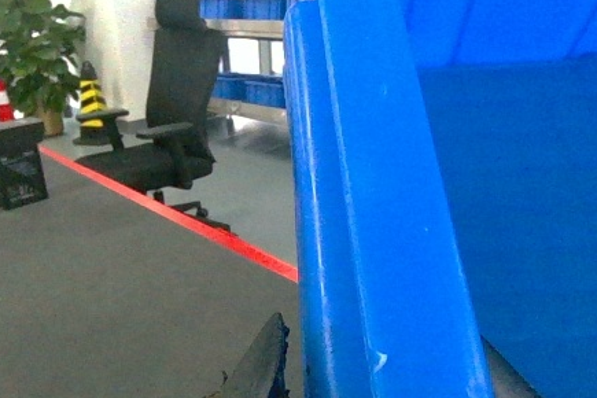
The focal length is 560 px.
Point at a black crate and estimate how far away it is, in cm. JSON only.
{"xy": [13, 162], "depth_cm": 92.5}
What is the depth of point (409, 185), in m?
0.080
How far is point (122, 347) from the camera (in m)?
0.581
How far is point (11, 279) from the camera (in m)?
0.724
